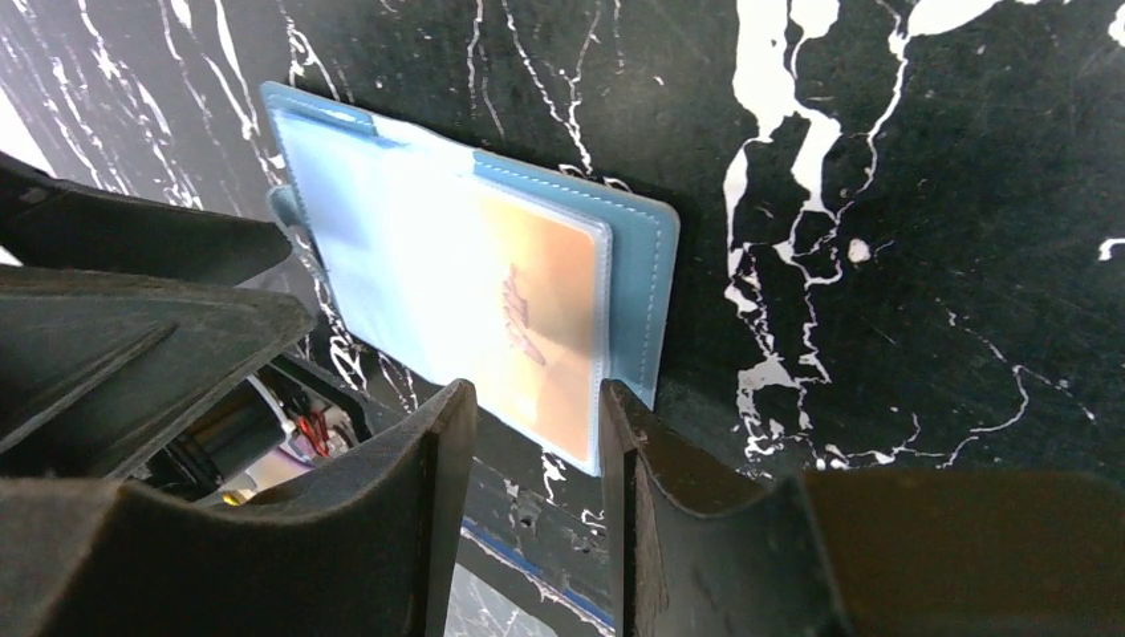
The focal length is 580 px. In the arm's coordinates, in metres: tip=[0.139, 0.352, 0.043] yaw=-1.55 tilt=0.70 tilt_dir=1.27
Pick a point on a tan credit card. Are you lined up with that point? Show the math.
Tan credit card: pixel (536, 348)
Where the gripper would land if it went straight down: (580, 351)
Gap right in the picture ≈ -0.016 m
Gap up in the picture ≈ -0.007 m
Picture right, in the arm's axes = (cos(yaw), sin(yaw)) = (cos(-1.55), sin(-1.55)) = (0.021, -1.000)
Picture up, in the arm's axes = (-sin(yaw), cos(yaw)) = (1.000, 0.021)
Move = gap right * picture right + gap up * picture up = -0.016 * (0.021, -1.000) + (-0.007) * (1.000, 0.021) = (-0.007, 0.016) m
Target = tip + move = (0.139, 0.352) + (-0.007, 0.016) = (0.132, 0.368) m
Distance to move = sqrt((-0.007)^2 + 0.016^2) = 0.017 m
Lined up (within 0.02 m)? 0.017 < 0.02, so yes
